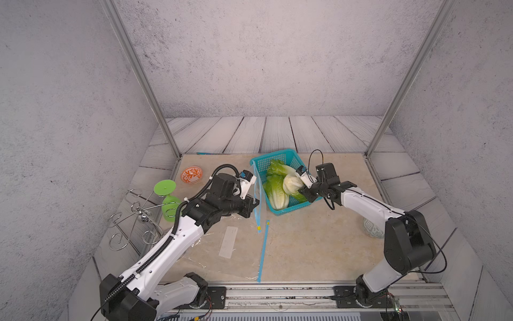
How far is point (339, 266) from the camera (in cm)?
82.3
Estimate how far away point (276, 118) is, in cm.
109.3
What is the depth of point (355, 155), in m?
1.244
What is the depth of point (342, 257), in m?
0.845
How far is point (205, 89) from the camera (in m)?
0.969
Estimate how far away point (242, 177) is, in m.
0.662
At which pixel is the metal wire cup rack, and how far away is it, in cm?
(141, 209), 64.7 cm
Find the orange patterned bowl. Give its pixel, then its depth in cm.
(190, 174), 110.0 cm
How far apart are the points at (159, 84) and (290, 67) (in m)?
0.610
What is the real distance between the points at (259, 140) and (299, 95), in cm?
34.7
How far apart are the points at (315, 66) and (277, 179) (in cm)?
53.3
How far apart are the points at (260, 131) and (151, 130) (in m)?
0.567
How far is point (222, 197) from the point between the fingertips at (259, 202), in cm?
20.1
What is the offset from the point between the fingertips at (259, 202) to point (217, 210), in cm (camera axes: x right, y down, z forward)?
-11.0, -1.1, -19.8
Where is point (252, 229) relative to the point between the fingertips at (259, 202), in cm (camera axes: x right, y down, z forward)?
-3.4, 15.3, 18.0
